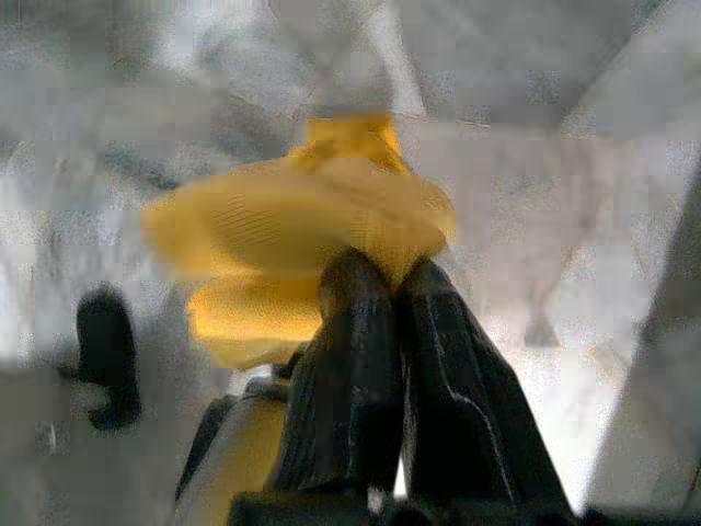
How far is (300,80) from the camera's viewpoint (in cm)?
64.9

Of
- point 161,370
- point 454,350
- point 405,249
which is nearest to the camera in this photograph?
point 454,350

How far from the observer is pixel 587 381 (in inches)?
27.73

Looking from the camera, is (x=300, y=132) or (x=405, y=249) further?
(x=300, y=132)

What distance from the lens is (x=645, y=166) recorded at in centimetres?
69.5

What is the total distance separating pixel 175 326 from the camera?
0.630 metres

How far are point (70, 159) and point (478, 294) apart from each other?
24.44 inches

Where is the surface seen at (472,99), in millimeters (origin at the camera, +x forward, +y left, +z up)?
(663, -184, 239)

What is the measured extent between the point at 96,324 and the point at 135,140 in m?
0.265

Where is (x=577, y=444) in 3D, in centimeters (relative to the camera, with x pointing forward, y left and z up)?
(70.9, -36.5, -29.5)

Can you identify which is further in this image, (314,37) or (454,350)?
(314,37)

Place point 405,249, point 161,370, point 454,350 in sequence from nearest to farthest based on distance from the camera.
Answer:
point 454,350 < point 405,249 < point 161,370

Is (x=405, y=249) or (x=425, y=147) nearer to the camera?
(x=405, y=249)

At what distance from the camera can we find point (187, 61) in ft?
2.097

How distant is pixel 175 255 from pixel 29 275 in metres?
0.642

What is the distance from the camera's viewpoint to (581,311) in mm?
695

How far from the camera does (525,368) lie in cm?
69.5

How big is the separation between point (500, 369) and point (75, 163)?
0.707 m

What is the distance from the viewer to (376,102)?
0.654 metres

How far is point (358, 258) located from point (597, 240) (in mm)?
715

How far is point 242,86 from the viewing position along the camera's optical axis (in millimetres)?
644

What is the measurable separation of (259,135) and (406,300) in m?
0.616

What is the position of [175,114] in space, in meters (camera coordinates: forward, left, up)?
(0.636, 0.248, 0.207)
